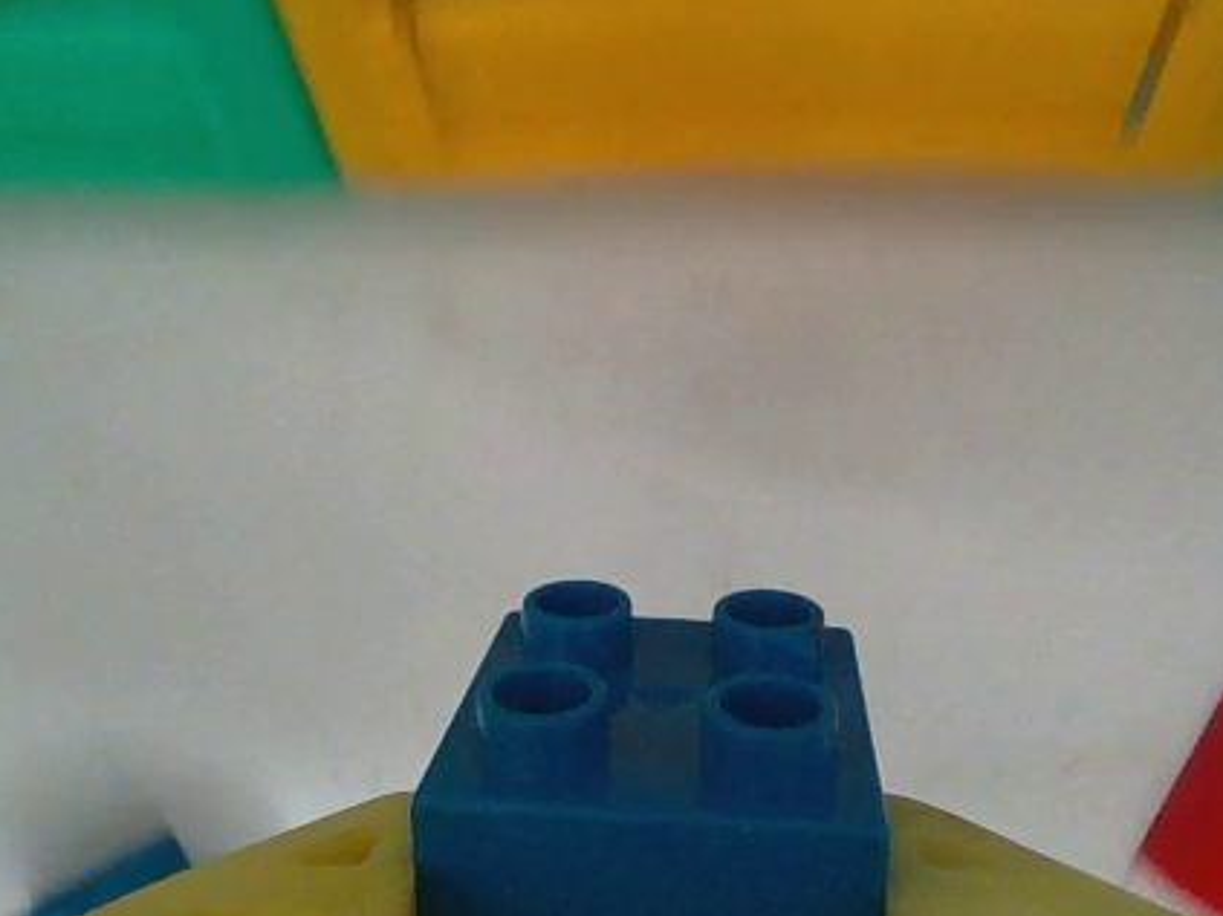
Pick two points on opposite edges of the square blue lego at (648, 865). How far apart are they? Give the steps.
True span ≈ 3.1 cm
Endpoints: (417, 865), (886, 865)
Span in the image = 886 - 417 = 469 px
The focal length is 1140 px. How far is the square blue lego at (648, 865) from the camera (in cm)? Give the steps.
Distance = focal length * true span / span in the image = 1140 * 3.1 / 469 = 7.5 cm
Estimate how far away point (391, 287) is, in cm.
18.9
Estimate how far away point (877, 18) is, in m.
0.13
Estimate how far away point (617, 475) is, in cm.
18.7
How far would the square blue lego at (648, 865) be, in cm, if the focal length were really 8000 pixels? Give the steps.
Distance = focal length * true span / span in the image = 8000 * 3.1 / 469 = 52.9 cm
